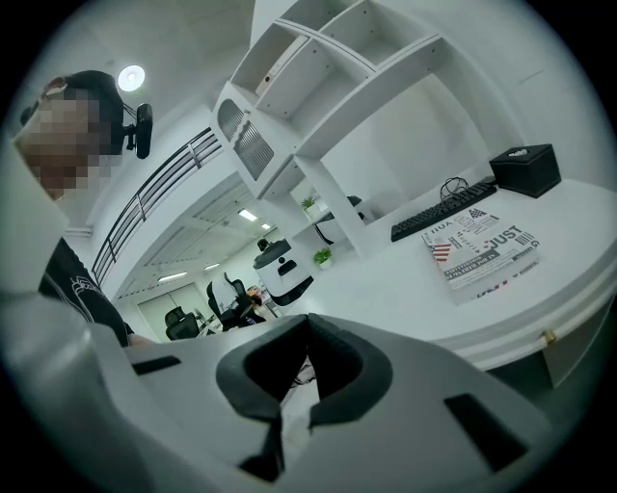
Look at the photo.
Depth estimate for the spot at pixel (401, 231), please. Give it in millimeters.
about 506 mm
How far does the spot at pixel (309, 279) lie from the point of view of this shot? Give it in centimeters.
about 122.8 cm
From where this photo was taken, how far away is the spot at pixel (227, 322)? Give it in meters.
about 1.287 m
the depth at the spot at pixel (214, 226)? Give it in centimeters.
about 310.5 cm
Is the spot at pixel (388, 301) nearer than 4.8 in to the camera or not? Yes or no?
no
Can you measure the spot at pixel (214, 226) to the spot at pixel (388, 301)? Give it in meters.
about 3.747 m
